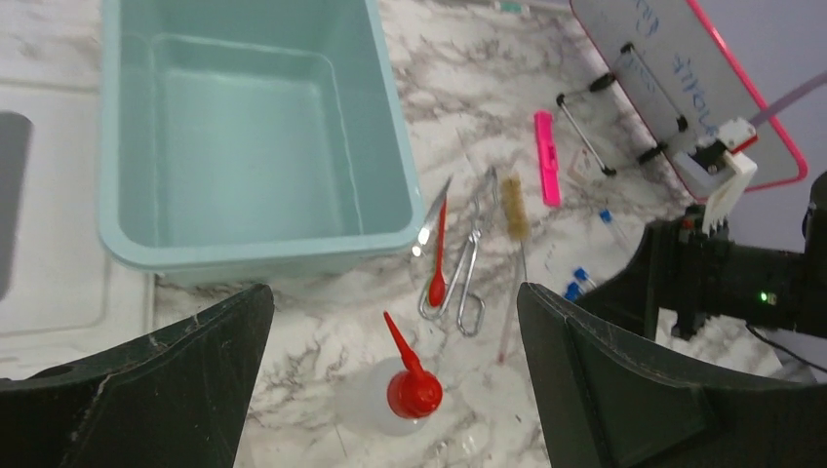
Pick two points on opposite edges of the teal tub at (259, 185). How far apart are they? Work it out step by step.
Real span: about 21.1 cm
Opposite edges: (101, 141), (408, 141)
Span in the image = 408 - 101 = 307 px
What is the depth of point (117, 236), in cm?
24.2
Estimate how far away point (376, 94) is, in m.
0.379
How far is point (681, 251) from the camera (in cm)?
31.3
